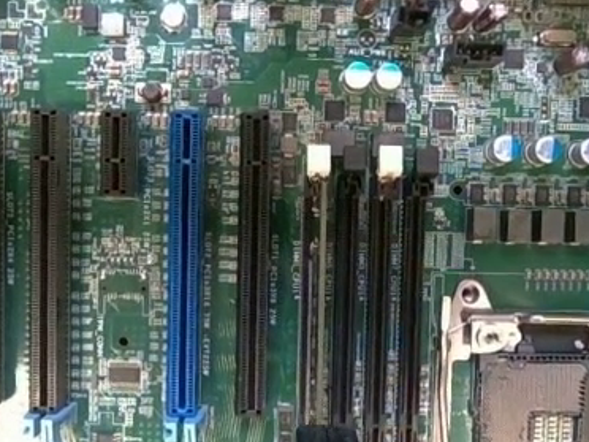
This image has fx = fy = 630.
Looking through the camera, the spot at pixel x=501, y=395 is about nineteen centimetres away.
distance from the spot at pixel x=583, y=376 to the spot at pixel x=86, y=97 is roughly eighteen centimetres
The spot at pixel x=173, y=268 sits nineteen centimetres from the camera.
